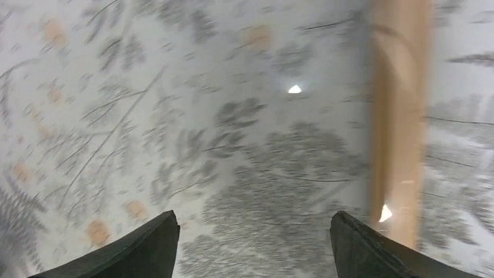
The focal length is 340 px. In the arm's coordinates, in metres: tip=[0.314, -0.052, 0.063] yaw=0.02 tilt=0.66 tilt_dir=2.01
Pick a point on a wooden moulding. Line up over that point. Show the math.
Wooden moulding: at (402, 1)
Where the gripper would land: (283, 181)
Offset right in the picture ≈ 0.057 m
Offset up in the picture ≈ 0.095 m
Picture right, in the arm's axes = (cos(yaw), sin(yaw)) = (cos(0.02), sin(0.02)) = (1.000, 0.020)
Picture up, in the arm's axes = (-sin(yaw), cos(yaw)) = (-0.020, 1.000)
Move = offset right * picture right + offset up * picture up = 0.057 * (1.000, 0.020) + 0.095 * (-0.020, 1.000) = (0.055, 0.096) m
Target = tip + move = (0.314, -0.052) + (0.055, 0.096) = (0.369, 0.044) m
Distance to move = sqrt(0.055^2 + 0.096^2) = 0.111 m
Lined up before moving (within 0.02 m)? 0.111 >= 0.02, so no
